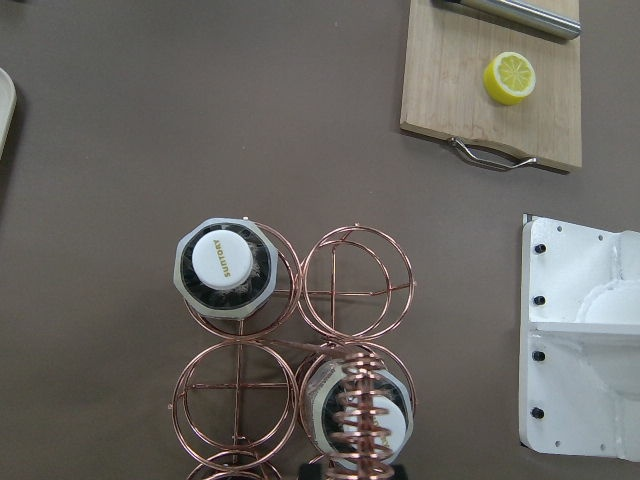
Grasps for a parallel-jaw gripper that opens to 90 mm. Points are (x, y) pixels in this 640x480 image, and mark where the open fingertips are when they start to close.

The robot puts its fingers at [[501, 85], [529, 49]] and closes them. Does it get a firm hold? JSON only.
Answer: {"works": false, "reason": "finger_hits_object"}

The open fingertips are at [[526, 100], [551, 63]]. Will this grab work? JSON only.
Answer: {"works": false, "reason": "finger_hits_object"}

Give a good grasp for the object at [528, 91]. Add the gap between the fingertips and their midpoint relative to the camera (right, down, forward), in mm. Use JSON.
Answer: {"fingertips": [[485, 55], [526, 107]], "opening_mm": 81, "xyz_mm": [227, -197, 569]}

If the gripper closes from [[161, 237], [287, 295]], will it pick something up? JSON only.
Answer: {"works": true}

